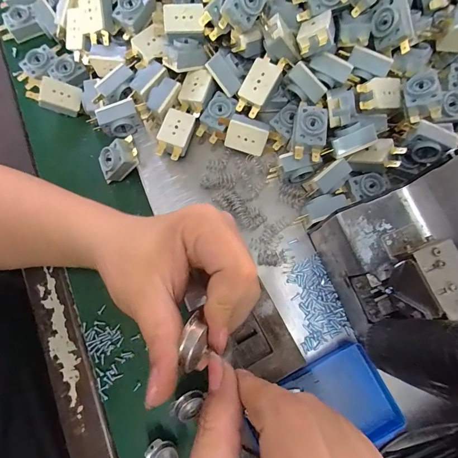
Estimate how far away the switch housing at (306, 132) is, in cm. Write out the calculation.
Edge pixels: (305, 103), (296, 159)
Real span ≈ 4.9 cm
Span in the image = √((305 − 296)² + (159 − 103)²) = 57 px
Focal length ≈ 310 px
Distance = focal length × real span / span in the image = 310 × 4.9 / 57 = 26.6 cm
